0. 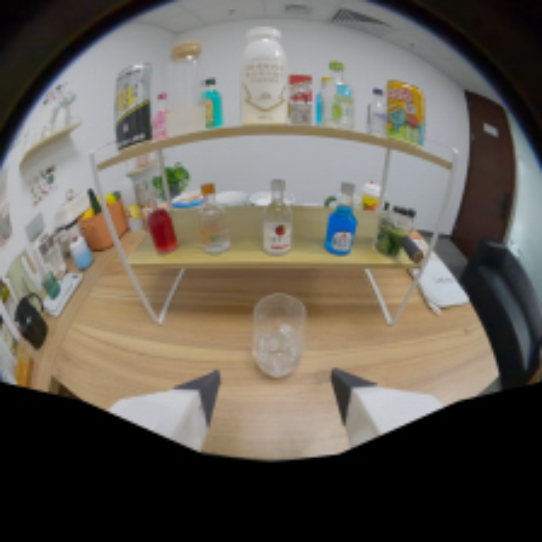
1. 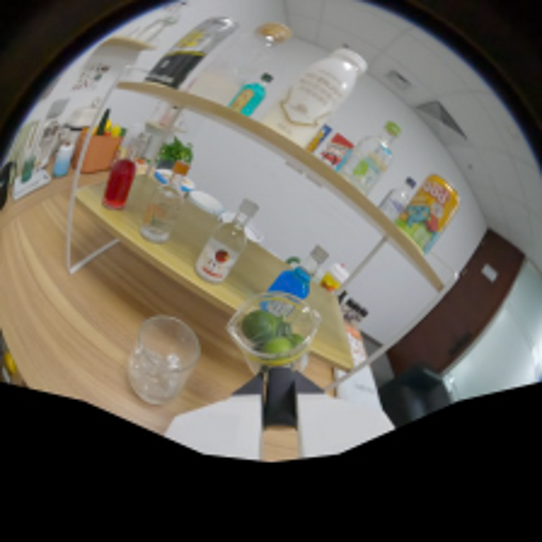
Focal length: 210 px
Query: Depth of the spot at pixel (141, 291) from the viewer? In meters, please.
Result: About 0.34m.
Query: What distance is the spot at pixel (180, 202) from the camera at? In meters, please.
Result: About 0.21m.
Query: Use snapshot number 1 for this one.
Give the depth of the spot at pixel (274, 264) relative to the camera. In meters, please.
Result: About 0.37m.
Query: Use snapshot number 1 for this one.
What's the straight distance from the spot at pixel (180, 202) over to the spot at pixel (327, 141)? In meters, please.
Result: About 1.91m.
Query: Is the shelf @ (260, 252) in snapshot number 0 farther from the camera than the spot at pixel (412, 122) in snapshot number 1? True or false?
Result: False.
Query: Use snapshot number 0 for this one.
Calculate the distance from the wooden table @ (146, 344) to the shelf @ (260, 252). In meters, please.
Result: About 0.29m.
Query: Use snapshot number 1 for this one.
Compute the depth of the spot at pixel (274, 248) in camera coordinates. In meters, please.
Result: About 2.16m.
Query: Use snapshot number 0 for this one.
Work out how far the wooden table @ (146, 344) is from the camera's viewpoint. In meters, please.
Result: About 0.34m.
